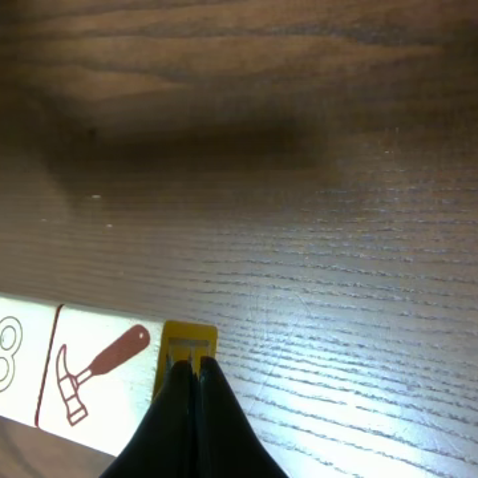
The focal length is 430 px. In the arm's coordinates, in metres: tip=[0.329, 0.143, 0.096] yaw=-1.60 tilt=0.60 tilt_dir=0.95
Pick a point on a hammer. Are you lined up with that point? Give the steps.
Hammer: pixel (132, 340)
Where the gripper would land if lowered vertically: (304, 295)
Gap right in the picture ≈ -0.015 m
Gap up in the picture ≈ 0.009 m (measured parallel to the ground, though from here the point appears below the landing spot)
Picture right, in the arm's axes = (cos(yaw), sin(yaw)) = (cos(-1.60), sin(-1.60)) = (-0.029, -1.000)
Picture up, in the arm's axes = (-sin(yaw), cos(yaw)) = (1.000, -0.029)
Move = gap right * picture right + gap up * picture up = -0.015 * (-0.029, -1.000) + 0.009 * (1.000, -0.029) = (0.009, 0.015) m
Target = tip + move = (0.329, 0.143) + (0.009, 0.015) = (0.338, 0.158) m
Length of the move = sqrt(0.009^2 + 0.015^2) = 0.017 m
Lined up (within 0.02 m)? 0.017 < 0.02, so yes
